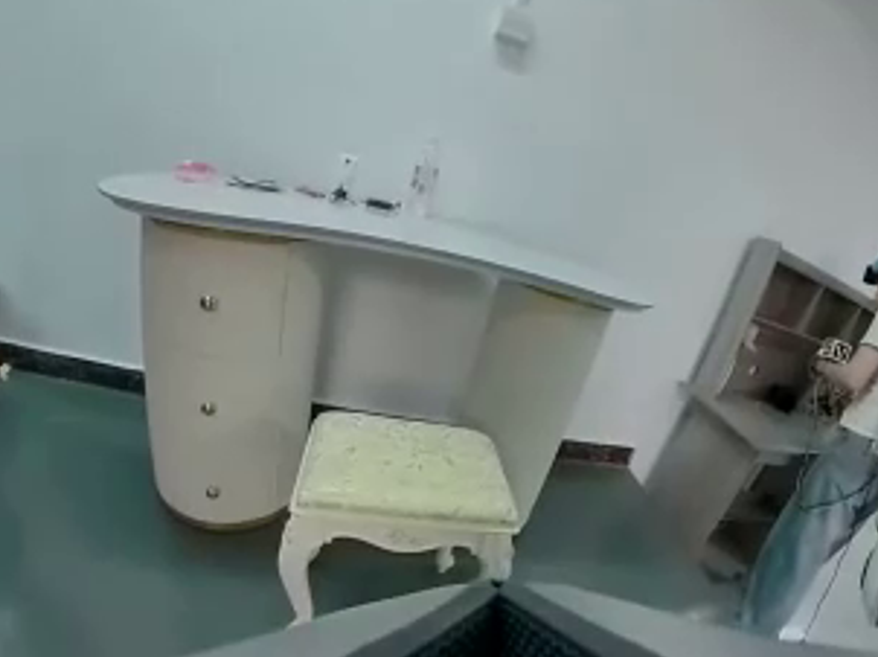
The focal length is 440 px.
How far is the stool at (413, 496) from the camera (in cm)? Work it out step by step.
Actual size ≈ 34.3 cm
Endpoints: (290, 523), (503, 478)
Size in the image = √((503 − 290)² + (523 − 478)²) = 218 px
Distance = focal length × actual size / size in the image = 440 × 34.3 / 218 = 69.2 cm
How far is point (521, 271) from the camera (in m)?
0.762
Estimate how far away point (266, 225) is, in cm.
60.3
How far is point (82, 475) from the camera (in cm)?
87.1
